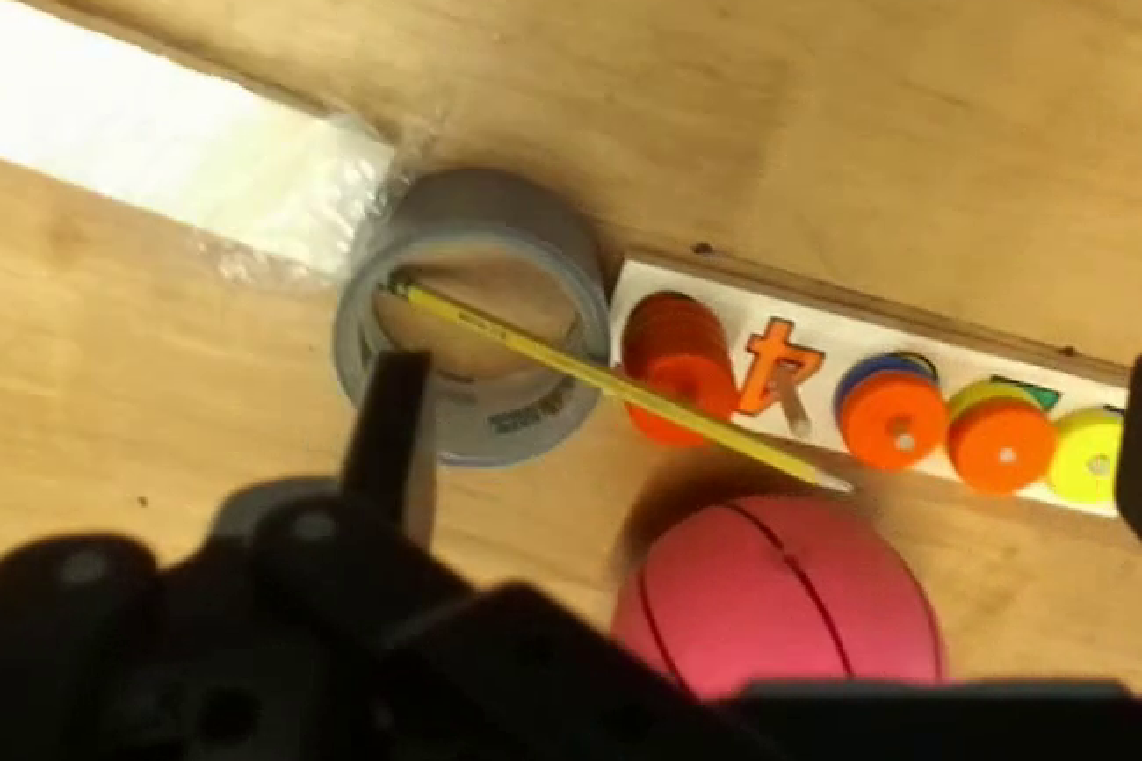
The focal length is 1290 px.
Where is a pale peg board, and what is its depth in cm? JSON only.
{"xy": [842, 333], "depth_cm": 46.6}
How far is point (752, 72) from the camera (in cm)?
44.2
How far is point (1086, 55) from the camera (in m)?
0.440
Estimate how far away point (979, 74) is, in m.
0.442
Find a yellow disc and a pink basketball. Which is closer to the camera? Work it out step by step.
Yellow disc: at (1084, 464), depth ≈ 47.1 cm
Pink basketball: at (772, 593), depth ≈ 41.7 cm
Comparison: 41.7 < 47.1
Closer to the camera: pink basketball
